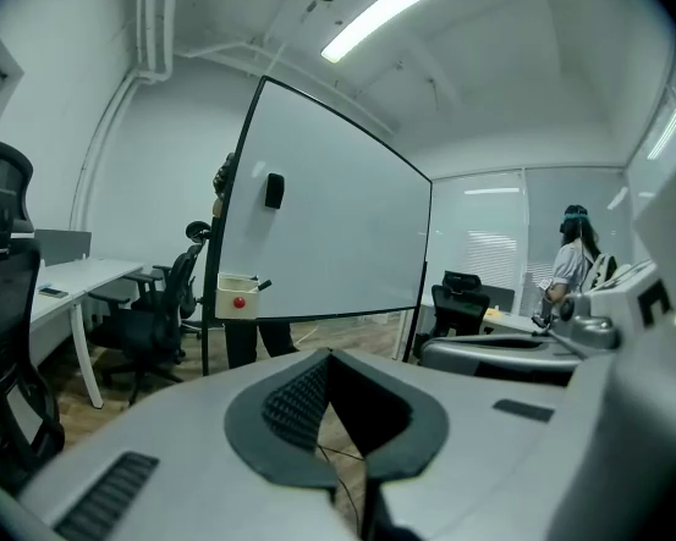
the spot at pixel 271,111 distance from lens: 0.5 m
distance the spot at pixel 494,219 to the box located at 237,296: 3.0 m
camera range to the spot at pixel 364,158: 0.8 m
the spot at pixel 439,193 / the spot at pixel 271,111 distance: 2.8 m
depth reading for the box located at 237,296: 0.4 m
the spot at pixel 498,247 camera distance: 2.0 m
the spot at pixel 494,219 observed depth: 2.0 m
